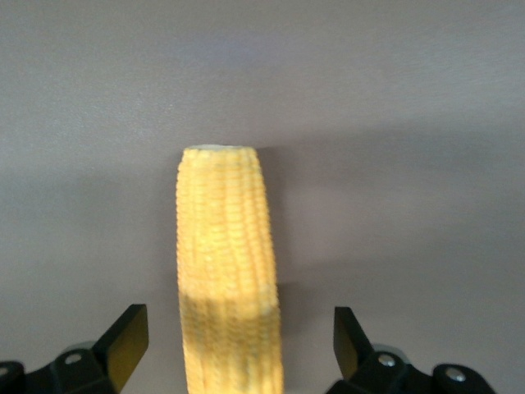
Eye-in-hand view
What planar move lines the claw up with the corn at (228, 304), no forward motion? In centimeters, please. left 0.5, up 1.8
